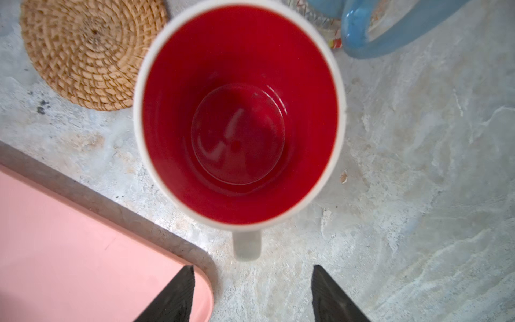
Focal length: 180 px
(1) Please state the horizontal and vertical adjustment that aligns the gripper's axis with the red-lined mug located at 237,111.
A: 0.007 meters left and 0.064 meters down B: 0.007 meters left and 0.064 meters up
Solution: B
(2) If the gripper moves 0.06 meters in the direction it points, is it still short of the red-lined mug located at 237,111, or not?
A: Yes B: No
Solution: A
